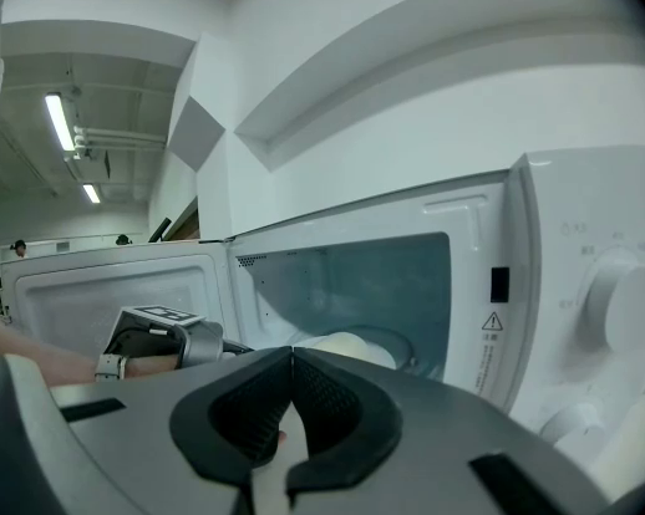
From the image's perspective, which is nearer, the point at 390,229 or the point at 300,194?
the point at 390,229

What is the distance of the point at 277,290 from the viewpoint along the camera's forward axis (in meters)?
0.377

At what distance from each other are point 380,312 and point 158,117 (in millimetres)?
3474

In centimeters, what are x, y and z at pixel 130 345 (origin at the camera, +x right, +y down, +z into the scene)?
(-17.0, 8.1, 10.9)

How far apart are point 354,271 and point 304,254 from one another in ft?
0.418

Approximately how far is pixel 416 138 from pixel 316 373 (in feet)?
1.716

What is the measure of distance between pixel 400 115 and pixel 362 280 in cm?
43.5

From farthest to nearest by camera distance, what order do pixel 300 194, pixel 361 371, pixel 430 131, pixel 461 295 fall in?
pixel 300 194
pixel 430 131
pixel 461 295
pixel 361 371

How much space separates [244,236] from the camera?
0.258 m

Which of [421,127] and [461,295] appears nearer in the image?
[461,295]

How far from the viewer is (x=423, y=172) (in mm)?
405

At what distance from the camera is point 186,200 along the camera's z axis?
1209 millimetres

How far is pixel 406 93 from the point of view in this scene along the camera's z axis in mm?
385

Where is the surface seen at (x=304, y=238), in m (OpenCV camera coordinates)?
(-0.018, -0.020, 0.190)

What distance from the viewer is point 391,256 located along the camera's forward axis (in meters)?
0.396

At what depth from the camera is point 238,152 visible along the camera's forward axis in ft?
2.049

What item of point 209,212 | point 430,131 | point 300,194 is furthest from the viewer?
point 209,212

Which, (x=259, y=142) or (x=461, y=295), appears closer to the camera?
(x=461, y=295)

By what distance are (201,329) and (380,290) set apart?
1.200 ft

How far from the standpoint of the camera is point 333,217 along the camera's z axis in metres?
0.166

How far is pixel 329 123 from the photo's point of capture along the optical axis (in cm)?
53.7

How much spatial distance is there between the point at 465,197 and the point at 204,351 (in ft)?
0.686

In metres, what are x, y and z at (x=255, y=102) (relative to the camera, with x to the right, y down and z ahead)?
(-0.210, -0.527, 0.501)
